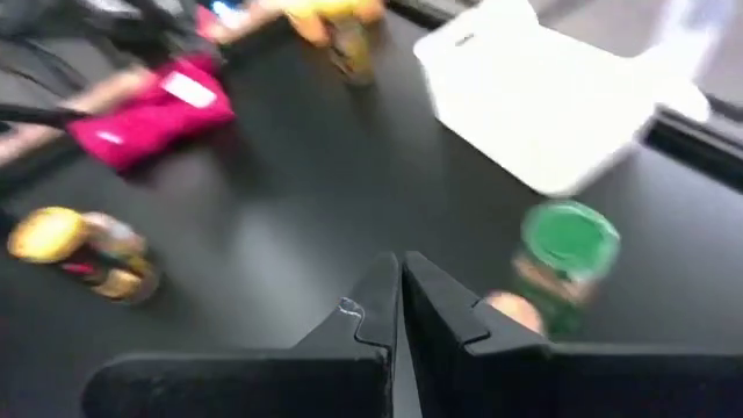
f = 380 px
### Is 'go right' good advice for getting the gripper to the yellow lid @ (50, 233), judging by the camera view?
no

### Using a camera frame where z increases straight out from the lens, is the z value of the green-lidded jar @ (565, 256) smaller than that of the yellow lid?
yes

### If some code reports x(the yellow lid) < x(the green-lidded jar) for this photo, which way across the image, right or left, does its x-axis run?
right

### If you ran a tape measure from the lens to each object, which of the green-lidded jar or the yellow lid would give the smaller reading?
the green-lidded jar

